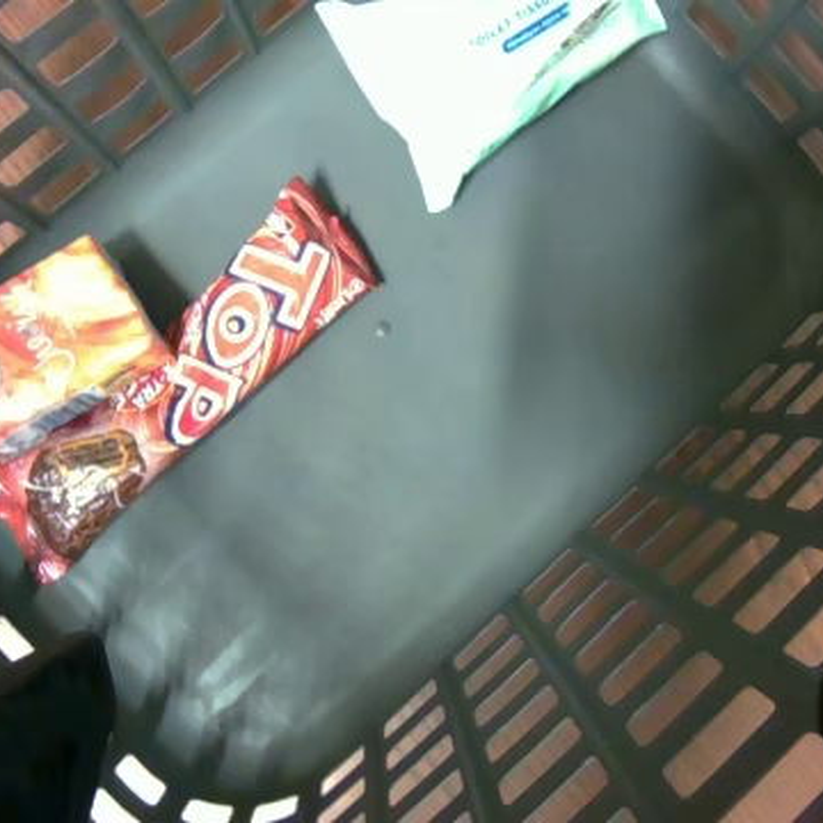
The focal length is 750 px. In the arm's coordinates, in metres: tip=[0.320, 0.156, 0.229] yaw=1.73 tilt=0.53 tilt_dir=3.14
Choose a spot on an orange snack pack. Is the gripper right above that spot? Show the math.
Orange snack pack: at (37, 350)
Spot straight below the gripper: (412, 533)
Offset right in the picture ≈ -0.117 m
Offset up in the picture ≈ 0.059 m
Picture right, in the arm's axes = (cos(yaw), sin(yaw)) = (cos(1.73), sin(1.73)) = (-0.159, 0.987)
Picture up, in the arm's axes = (-sin(yaw), cos(yaw)) = (-0.987, -0.159)
Move = offset right × picture right + offset up × picture up = -0.117 × (-0.159, 0.987) + 0.059 × (-0.987, -0.159) = (-0.040, -0.125) m
Goal = tip + move = (0.320, 0.156) + (-0.040, -0.125) = (0.280, 0.031) m
Length of the move = √((-0.040)² + (-0.125)²) = 0.131 m
Lined up (within 0.02 m)? 0.131 ≥ 0.02, so no
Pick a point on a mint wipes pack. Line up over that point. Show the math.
Mint wipes pack: at (465, 65)
Spot straight below the gripper: (412, 533)
Offset right in the picture ≈ 0.016 m
Offset up in the picture ≈ 0.172 m
Picture right, in the arm's axes = (cos(yaw), sin(yaw)) = (cos(1.73), sin(1.73)) = (-0.159, 0.987)
Picture up, in the arm's axes = (-sin(yaw), cos(yaw)) = (-0.987, -0.159)
Move = offset right × picture right + offset up × picture up = 0.016 × (-0.159, 0.987) + 0.172 × (-0.987, -0.159) = (-0.172, -0.012) m
Goal = tip + move = (0.320, 0.156) + (-0.172, -0.012) = (0.148, 0.144) m
Length of the move = √((-0.172)² + (-0.012)²) = 0.172 m
Already lined up (within 0.02 m)? 0.172 ≥ 0.02, so no
